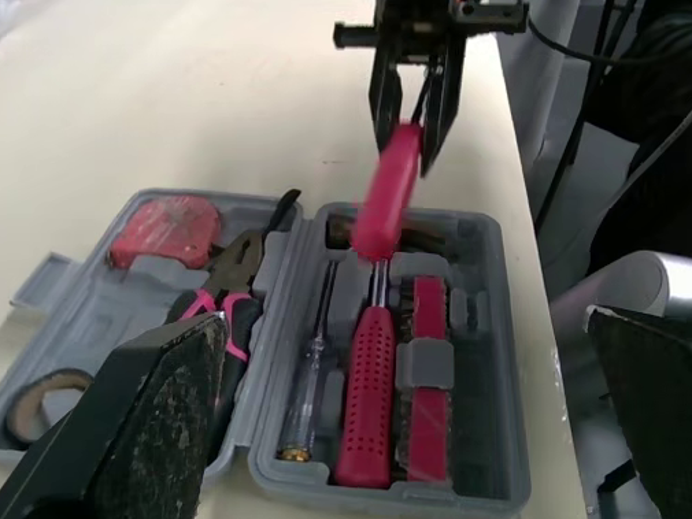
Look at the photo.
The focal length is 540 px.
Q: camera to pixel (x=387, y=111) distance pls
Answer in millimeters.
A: It's 317 mm away.
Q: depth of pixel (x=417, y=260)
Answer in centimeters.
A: I'd say 31.4 cm.
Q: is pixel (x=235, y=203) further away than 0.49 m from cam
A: nope
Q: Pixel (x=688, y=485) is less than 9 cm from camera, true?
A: yep
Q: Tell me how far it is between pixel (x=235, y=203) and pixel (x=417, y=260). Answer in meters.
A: Straight line: 0.128 m.
